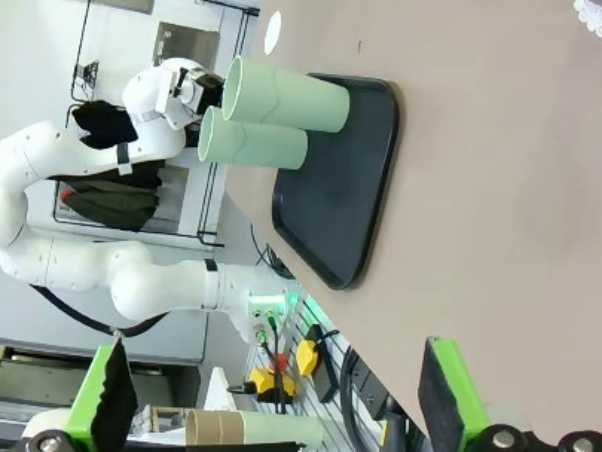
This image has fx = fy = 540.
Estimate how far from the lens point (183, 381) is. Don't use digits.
five thousand two hundred twenty-one millimetres
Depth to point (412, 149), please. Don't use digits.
five hundred sixty-nine millimetres
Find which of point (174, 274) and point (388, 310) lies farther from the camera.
point (174, 274)
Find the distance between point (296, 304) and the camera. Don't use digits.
one thousand one hundred fifty millimetres
